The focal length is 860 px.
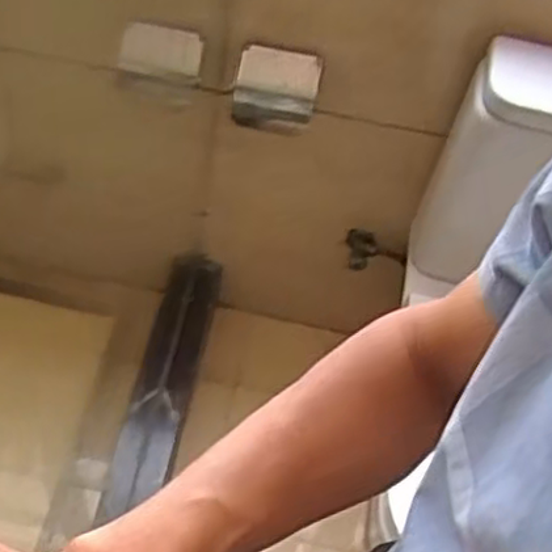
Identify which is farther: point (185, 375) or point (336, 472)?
point (185, 375)

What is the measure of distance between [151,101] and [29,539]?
0.909 metres

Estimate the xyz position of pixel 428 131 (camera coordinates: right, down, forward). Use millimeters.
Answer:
(251, -240, 1482)

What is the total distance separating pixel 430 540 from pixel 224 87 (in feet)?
3.584

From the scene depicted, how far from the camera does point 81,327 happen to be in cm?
180.6

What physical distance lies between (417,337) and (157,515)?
0.574 ft

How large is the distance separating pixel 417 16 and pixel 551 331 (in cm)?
109.2

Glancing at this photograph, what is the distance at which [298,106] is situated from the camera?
1.421 meters

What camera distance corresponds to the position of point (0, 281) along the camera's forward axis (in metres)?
1.863

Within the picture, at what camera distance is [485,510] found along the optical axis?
368mm

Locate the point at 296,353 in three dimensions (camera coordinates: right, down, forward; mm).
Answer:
(42, 164, 1819)

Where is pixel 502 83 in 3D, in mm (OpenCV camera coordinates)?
(305, -261, 1219)

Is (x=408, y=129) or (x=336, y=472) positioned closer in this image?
(x=336, y=472)

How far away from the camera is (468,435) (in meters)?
0.407

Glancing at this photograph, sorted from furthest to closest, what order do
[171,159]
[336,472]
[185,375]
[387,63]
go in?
[185,375]
[171,159]
[387,63]
[336,472]

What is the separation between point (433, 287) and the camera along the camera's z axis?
1403 millimetres

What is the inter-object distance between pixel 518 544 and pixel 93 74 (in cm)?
126.5

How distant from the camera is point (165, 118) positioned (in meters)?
1.454

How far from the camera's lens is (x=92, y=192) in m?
1.669

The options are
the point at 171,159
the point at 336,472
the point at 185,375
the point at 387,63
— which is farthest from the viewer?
the point at 185,375

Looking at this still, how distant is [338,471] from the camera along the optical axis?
0.469 meters

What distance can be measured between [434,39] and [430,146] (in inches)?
7.14

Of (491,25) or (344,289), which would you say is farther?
(344,289)
